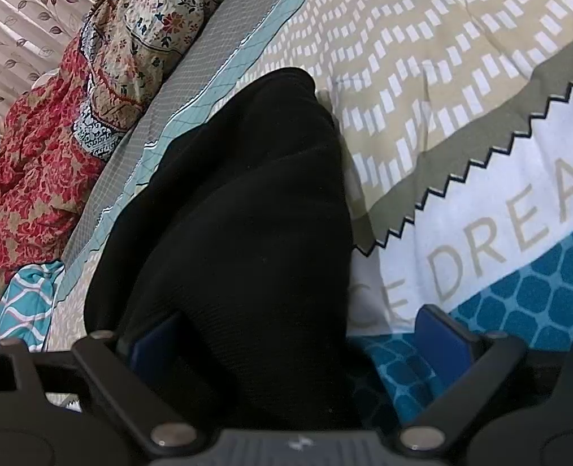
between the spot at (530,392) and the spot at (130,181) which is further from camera The spot at (130,181).
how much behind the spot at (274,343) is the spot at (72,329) 42.4 cm.
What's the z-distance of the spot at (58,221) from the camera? 80.4 cm.
